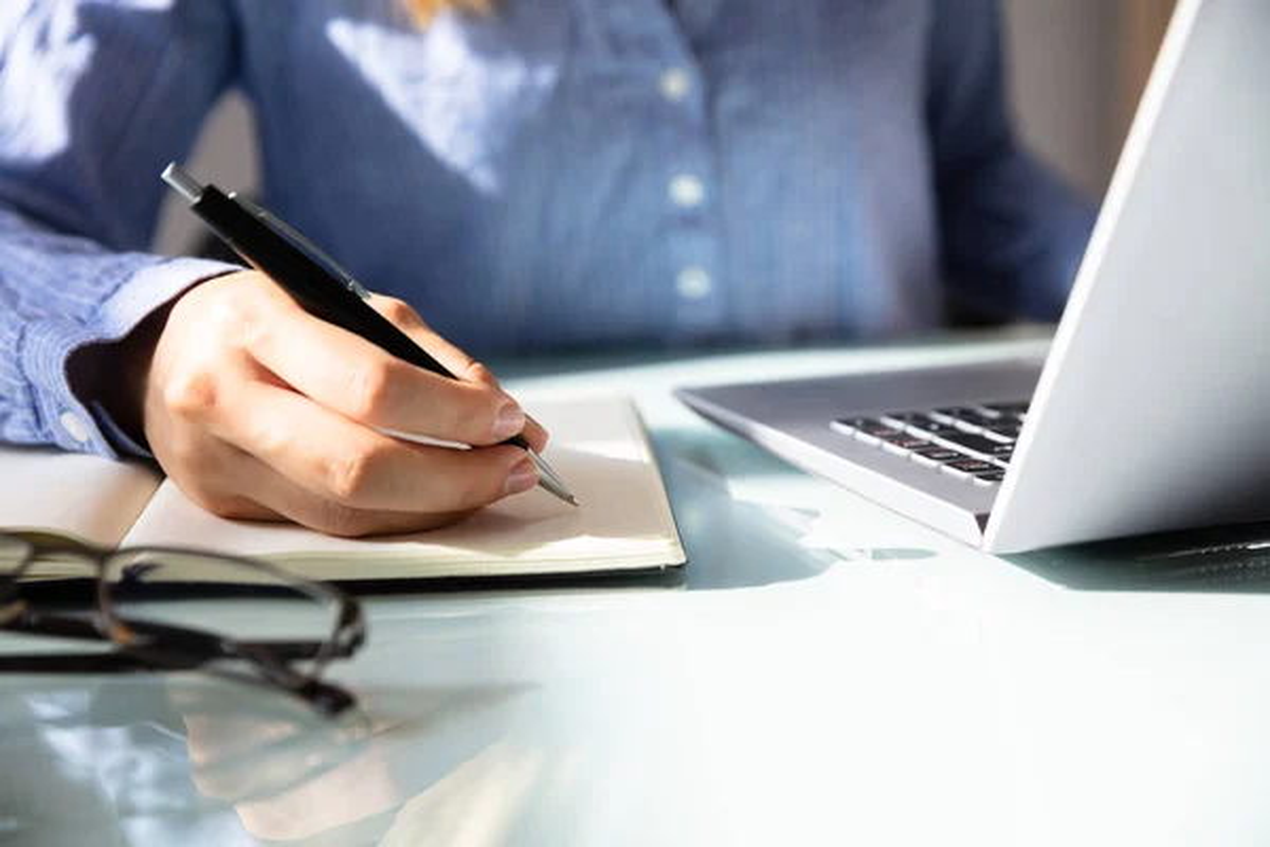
What does the pen clip at pixel (x=301, y=244) measure across in cm? About 0.3 centimetres
What is the real-world size of the pen clip at pixel (x=301, y=244) at its longest in cm? About 4.2 centimetres
How far is it from the pen clip at pixel (x=301, y=244) over to the laptop keyboard at pixel (x=947, y=439) in cm? About 18.2 centimetres
What's the length of the vector from the blank notebook page at pixel (x=498, y=528) to the shirt cuff at pixel (x=100, y=329) in cm? About 14.7 centimetres
